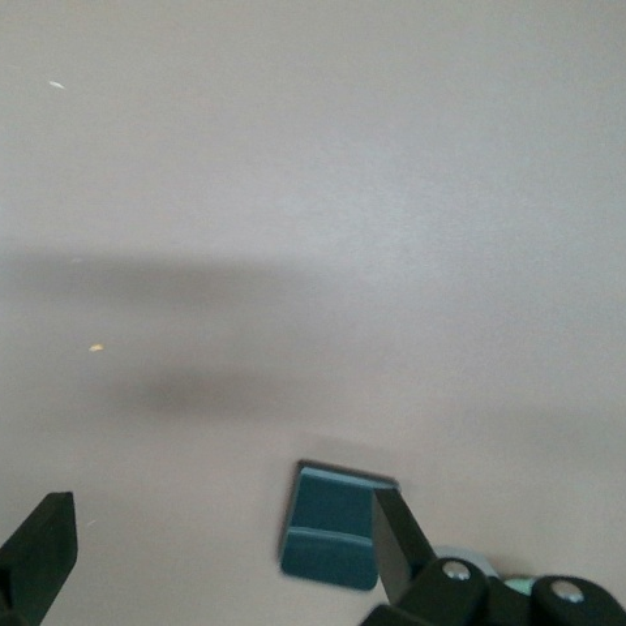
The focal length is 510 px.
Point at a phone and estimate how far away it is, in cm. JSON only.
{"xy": [330, 524], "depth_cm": 35.7}
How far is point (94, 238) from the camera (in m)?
0.345
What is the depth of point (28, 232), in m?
0.346
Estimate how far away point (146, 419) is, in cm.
36.0
